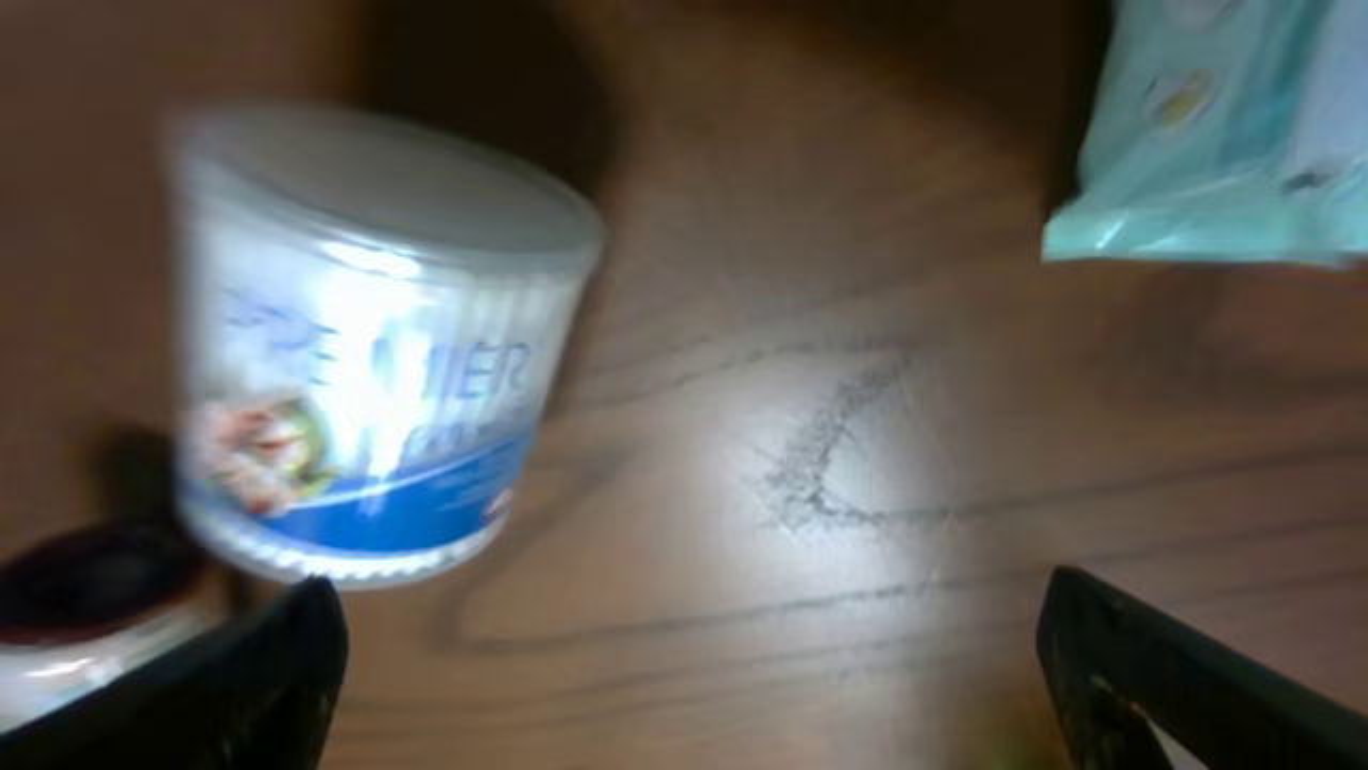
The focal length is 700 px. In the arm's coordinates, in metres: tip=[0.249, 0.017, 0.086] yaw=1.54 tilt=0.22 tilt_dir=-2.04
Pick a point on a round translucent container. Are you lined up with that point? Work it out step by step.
Round translucent container: at (392, 249)
Going straight down, the gripper lands at: (753, 390)
Offset right in the image ≈ -0.058 m
Offset up in the image ≈ 0.046 m
Image right, in the arm's axes = (cos(yaw), sin(yaw)) = (cos(1.54), sin(1.54)) = (0.031, 1.000)
Image up, in the arm's axes = (-sin(yaw), cos(yaw)) = (-1.000, 0.031)
Move = offset right × image right + offset up × image up = -0.058 × (0.031, 1.000) + 0.046 × (-1.000, 0.031) = (-0.048, -0.057) m
Goal = tip + move = (0.249, 0.017) + (-0.048, -0.057) = (0.201, -0.040) m
Distance to move = √((-0.048)² + (-0.057)²) = 0.075 m
Lined up (within 0.02 m)? 0.075 ≥ 0.02, so no
